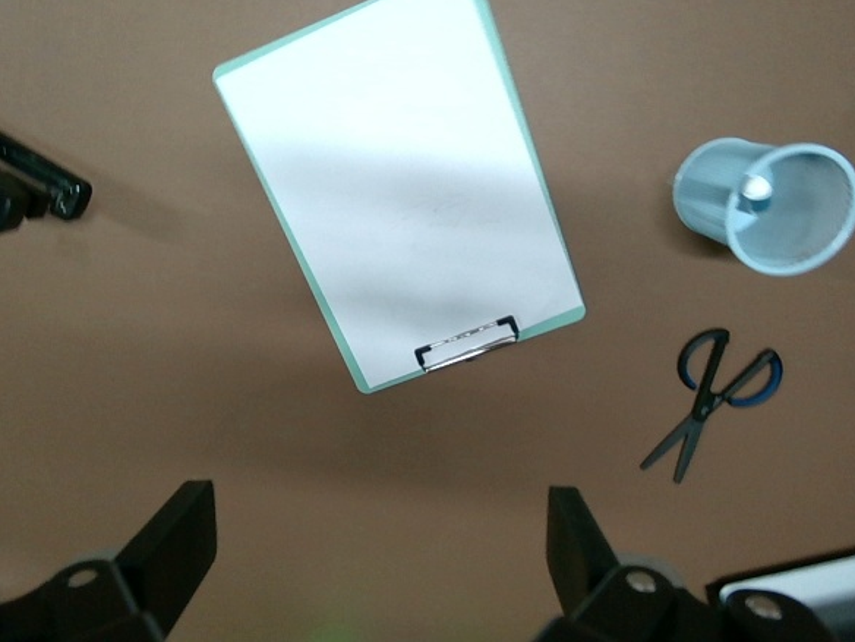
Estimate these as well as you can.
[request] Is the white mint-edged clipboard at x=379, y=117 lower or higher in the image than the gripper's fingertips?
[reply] Higher
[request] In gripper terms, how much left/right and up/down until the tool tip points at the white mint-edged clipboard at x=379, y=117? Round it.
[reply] Left: 2 centimetres, then up: 17 centimetres
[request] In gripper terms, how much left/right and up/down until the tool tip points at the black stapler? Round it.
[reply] Left: 29 centimetres, then up: 11 centimetres
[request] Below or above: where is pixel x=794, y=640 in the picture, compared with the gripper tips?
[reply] Below
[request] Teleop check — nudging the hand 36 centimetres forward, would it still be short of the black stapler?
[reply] No
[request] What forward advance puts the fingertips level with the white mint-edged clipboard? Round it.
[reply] Approximately 32 centimetres
